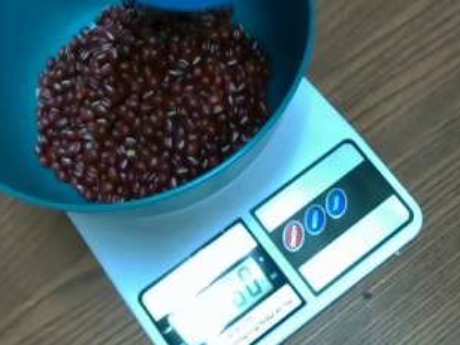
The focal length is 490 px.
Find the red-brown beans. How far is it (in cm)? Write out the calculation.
Position in the image: (151, 97)
Edges: (56, 178), (235, 24)
Span in the image = √((235 - 56)² + (178 - 24)²) = 236 px
Physical span ≈ 12.2 cm
Depth = focal length × physical span / span in the image = 490 × 12.2 / 236 = 25.3 cm
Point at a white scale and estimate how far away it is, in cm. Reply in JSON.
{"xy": [262, 277], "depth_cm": 25.0}
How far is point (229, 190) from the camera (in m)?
0.262
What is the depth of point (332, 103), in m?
0.294
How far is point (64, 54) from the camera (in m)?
0.267
